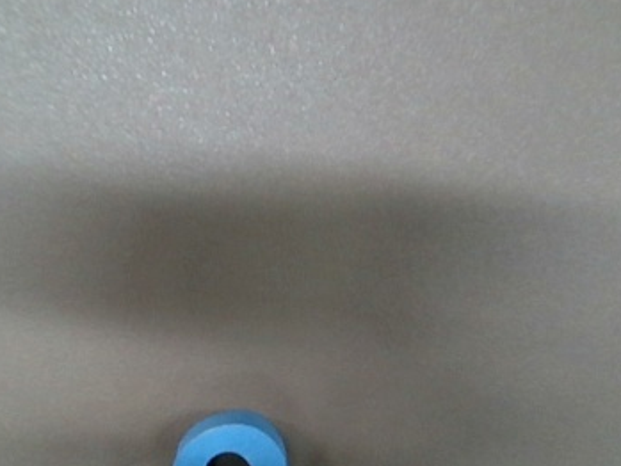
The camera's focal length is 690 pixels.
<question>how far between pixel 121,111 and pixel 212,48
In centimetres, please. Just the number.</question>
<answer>2.3</answer>
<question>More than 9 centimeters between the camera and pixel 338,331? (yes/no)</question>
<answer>Yes.</answer>
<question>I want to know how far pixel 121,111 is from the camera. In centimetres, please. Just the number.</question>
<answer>14.4</answer>
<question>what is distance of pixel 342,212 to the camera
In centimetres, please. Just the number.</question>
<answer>15.2</answer>
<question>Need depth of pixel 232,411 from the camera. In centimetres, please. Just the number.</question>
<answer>15.3</answer>
